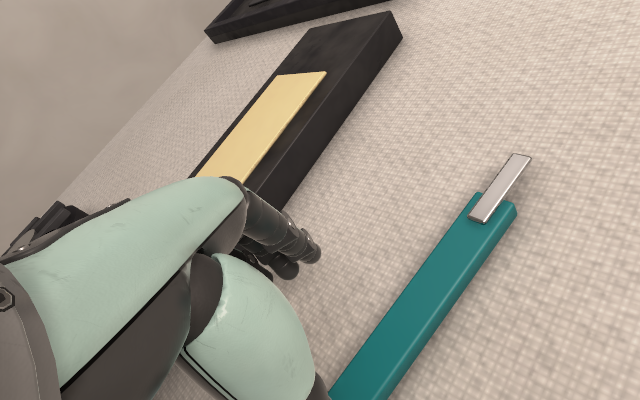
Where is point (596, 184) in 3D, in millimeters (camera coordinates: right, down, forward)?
(146, -8, 195)

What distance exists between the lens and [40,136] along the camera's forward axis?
1695 millimetres

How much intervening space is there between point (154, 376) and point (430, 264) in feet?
0.550

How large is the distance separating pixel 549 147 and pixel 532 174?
2.1 cm

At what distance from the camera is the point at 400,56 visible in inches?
14.73

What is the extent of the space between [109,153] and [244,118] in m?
0.510

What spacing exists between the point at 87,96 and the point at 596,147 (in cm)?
208.4

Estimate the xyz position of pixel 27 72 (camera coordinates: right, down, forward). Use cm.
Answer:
(-128.6, -56.0, 162.2)

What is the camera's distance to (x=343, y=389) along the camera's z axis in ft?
0.629

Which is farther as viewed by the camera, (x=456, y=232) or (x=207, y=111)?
(x=207, y=111)

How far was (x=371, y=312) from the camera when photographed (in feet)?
0.730

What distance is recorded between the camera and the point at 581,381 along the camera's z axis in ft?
0.498

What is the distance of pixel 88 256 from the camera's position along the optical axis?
0.067 meters

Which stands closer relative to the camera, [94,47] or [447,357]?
[447,357]

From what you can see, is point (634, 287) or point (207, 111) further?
point (207, 111)

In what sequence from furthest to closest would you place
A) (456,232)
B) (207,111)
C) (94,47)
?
(94,47)
(207,111)
(456,232)

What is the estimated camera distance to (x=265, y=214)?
15.5cm

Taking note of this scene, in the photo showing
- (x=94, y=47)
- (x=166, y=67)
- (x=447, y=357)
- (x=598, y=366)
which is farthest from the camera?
(x=166, y=67)

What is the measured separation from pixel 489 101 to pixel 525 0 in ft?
0.399

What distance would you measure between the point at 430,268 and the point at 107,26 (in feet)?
6.907

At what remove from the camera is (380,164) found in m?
0.296

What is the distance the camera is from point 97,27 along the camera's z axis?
1.756 m

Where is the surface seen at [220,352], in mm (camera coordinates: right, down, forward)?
(-23, 34, 83)
